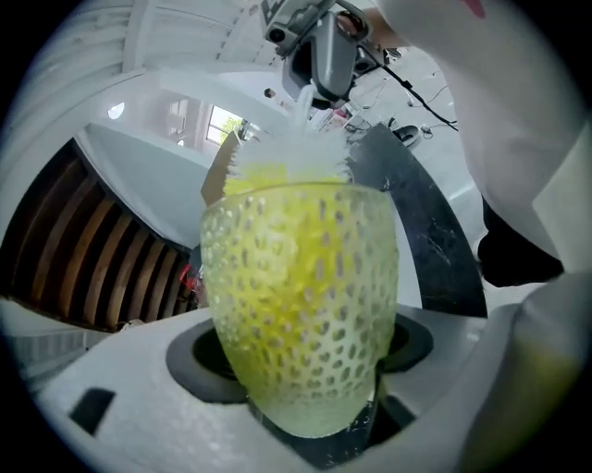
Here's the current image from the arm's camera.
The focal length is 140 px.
depth of the point at column 250, row 198
A) 9 cm
B) 4 cm
C) 2 cm
=> B
depth of the point at column 287, row 206
A) 2 cm
B) 4 cm
=> B
depth of the point at column 236, row 198
A) 10 cm
B) 5 cm
C) 21 cm
=> B
depth of the point at column 227, row 243
A) 14 cm
B) 7 cm
C) 10 cm
D) 5 cm
=> D
depth of the point at column 227, row 230
A) 5 cm
B) 3 cm
=> A
